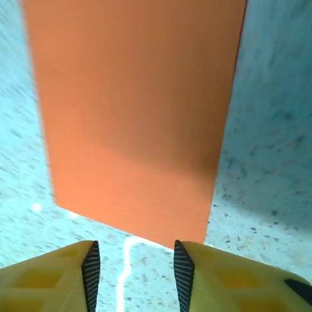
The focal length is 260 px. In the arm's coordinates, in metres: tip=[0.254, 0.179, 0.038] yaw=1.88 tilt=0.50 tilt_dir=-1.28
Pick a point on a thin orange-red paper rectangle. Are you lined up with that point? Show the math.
Thin orange-red paper rectangle: pixel (132, 110)
Spot straight below the gripper: (171, 204)
Gap right in the picture ≈ -0.020 m
Gap up in the picture ≈ 0.043 m
Picture right, in the arm's axes = (cos(yaw), sin(yaw)) = (cos(1.88), sin(1.88)) = (-0.304, 0.953)
Picture up, in the arm's axes = (-sin(yaw), cos(yaw)) = (-0.953, -0.304)
Move = gap right × picture right + gap up × picture up = -0.020 × (-0.304, 0.953) + 0.043 × (-0.953, -0.304) = (-0.035, -0.032) m
Target = tip + move = (0.254, 0.179) + (-0.035, -0.032) = (0.219, 0.147) m
Length of the move = √((-0.035)² + (-0.032)²) = 0.047 m
Lined up (within 0.02 m)? 0.047 ≥ 0.02, so no
